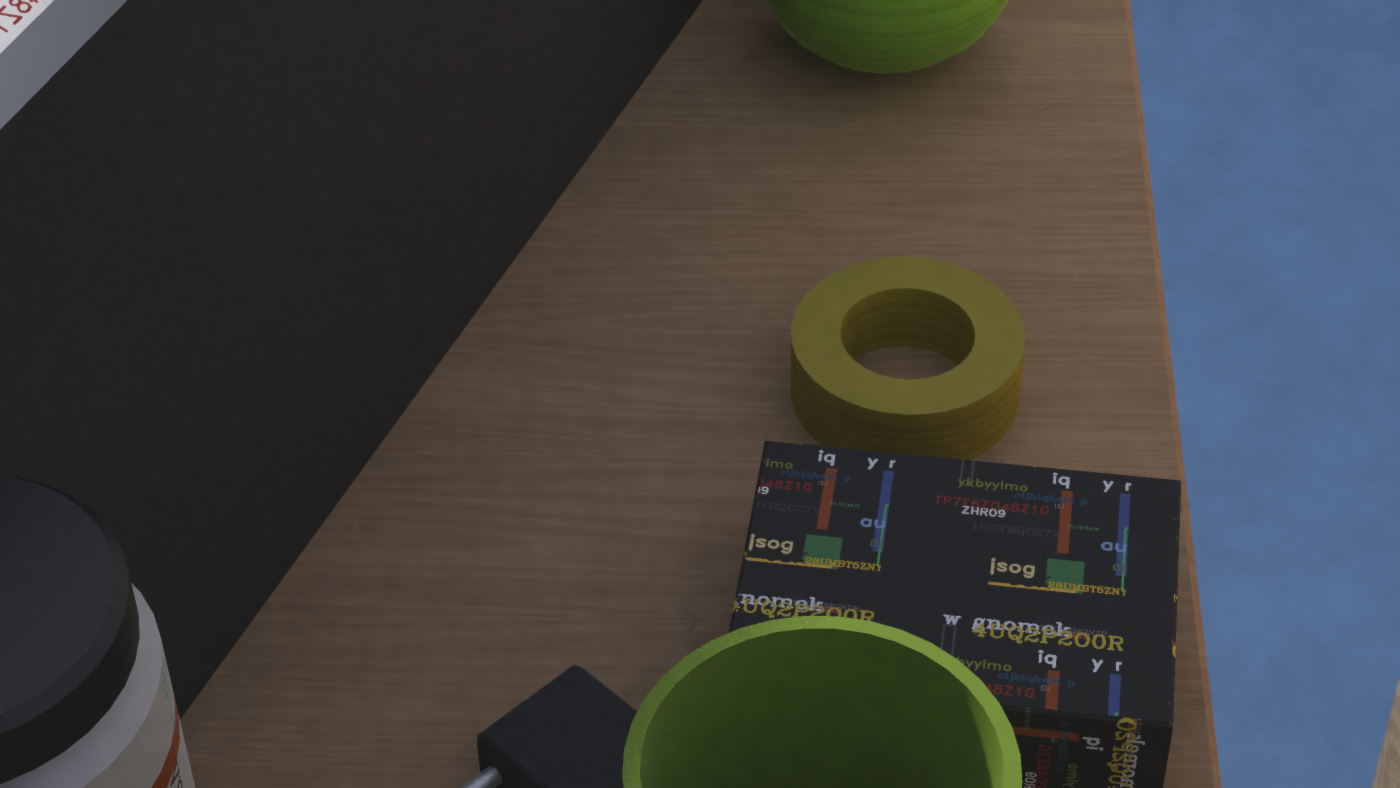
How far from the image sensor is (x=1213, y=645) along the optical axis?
1.72 meters

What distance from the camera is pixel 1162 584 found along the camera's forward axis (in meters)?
0.57

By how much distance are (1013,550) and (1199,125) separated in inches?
61.47

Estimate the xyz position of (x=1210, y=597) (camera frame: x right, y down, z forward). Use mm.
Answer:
(327, 130, 1745)

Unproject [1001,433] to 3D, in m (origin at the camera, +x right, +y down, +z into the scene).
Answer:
(0.072, 0.009, 0.647)

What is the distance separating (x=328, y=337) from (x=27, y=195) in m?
0.14

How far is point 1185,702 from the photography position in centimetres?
58.9

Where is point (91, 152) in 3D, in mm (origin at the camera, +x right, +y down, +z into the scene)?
(-110, -44, 494)

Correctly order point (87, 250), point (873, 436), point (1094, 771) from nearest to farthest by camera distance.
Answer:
1. point (87, 250)
2. point (1094, 771)
3. point (873, 436)

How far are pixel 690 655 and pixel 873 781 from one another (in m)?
0.05

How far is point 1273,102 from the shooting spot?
2.11 metres

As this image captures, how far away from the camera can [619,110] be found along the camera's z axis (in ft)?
2.42

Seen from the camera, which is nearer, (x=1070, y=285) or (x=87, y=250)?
(x=87, y=250)

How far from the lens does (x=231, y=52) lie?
0.53 metres

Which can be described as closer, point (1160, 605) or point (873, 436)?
point (1160, 605)

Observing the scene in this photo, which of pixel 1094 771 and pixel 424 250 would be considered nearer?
pixel 1094 771

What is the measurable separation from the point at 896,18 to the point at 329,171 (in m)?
0.19

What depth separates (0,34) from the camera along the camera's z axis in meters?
0.60

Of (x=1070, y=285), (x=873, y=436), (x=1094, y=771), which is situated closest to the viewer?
(x=1094, y=771)

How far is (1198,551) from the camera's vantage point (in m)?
1.77

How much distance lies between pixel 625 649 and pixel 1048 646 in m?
0.10

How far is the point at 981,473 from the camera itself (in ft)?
1.97

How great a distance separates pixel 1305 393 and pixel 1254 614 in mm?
212
